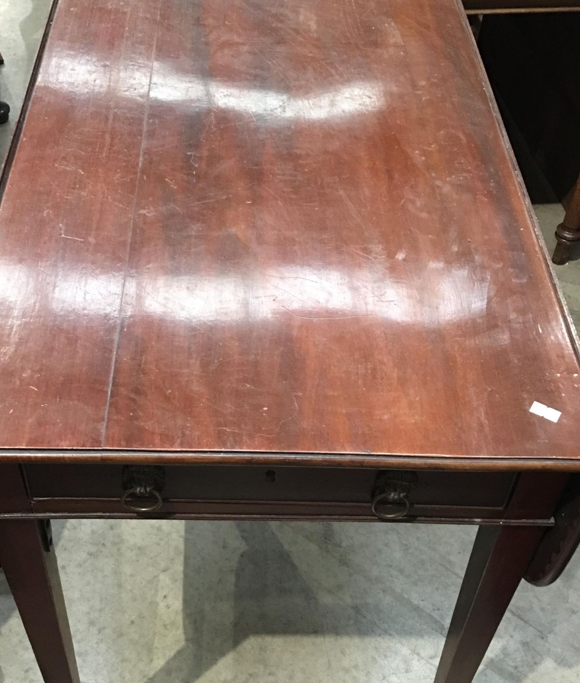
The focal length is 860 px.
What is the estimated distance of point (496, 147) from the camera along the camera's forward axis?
1205mm

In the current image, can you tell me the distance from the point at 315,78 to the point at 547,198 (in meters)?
1.38

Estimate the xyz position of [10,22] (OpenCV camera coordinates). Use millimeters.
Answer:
(-986, -1128, 3020)

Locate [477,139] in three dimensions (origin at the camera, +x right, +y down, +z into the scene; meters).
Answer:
(0.26, -0.28, 1.21)

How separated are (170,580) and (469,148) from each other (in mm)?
970

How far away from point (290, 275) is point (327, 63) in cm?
47

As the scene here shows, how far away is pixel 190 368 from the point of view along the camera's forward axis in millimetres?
920

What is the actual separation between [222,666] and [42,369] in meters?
0.84

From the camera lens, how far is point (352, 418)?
89 centimetres

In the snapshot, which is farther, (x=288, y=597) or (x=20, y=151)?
(x=288, y=597)

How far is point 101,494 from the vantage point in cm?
95

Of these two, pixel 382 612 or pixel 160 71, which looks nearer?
pixel 160 71

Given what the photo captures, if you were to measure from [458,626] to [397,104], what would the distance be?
0.75 metres

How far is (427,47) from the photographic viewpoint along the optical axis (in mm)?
1371

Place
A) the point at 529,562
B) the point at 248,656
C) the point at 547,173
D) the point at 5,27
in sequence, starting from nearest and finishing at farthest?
1. the point at 529,562
2. the point at 248,656
3. the point at 547,173
4. the point at 5,27

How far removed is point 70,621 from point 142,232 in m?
0.85

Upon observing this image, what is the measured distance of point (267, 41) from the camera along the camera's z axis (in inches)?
53.8

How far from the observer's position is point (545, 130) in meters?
2.50

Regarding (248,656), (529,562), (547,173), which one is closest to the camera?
(529,562)

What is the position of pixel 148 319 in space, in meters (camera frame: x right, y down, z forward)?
(-0.16, -0.02, 0.96)

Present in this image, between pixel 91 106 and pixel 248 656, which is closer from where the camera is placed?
pixel 91 106

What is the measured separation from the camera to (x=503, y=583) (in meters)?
1.08

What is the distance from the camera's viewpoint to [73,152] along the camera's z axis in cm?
115
